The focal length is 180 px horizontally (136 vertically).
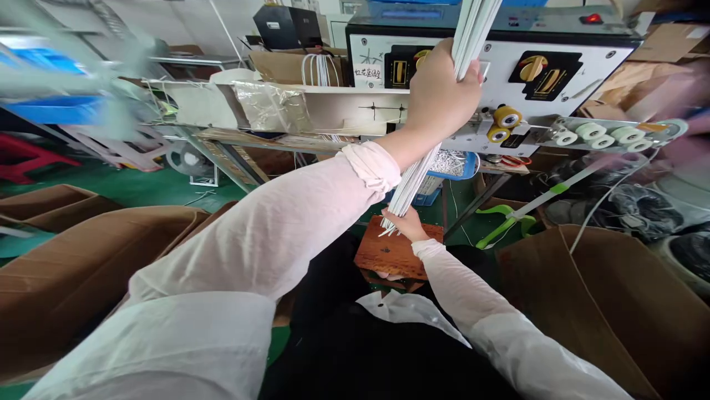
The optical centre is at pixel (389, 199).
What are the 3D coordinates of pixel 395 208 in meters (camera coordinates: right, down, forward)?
(0.014, 0.027, 0.394)

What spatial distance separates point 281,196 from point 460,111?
0.174 meters

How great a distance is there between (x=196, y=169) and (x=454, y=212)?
2.114 m

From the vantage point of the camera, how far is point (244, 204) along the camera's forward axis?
0.131 metres

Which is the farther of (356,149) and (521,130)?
(521,130)

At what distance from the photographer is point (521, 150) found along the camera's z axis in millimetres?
424

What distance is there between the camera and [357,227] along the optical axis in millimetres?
611

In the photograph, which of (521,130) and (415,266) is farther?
(415,266)

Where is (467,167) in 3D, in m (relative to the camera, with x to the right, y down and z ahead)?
(0.208, -0.112, 0.464)

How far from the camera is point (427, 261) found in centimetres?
37.8

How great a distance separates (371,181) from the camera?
0.495 feet

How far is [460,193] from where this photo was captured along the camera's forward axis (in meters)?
1.561

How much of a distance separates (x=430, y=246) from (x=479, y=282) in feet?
0.377

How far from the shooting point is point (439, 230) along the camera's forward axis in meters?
0.615

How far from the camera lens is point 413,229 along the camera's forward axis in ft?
1.318

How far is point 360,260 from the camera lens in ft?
1.728

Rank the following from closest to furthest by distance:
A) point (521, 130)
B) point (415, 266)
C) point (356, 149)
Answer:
point (356, 149) → point (521, 130) → point (415, 266)

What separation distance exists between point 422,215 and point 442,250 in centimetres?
121.3

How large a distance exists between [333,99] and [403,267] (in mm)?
595

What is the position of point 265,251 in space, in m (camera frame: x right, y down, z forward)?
(-0.089, 0.050, 0.126)

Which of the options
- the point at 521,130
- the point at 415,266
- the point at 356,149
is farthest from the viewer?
the point at 415,266

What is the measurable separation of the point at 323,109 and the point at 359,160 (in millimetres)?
361
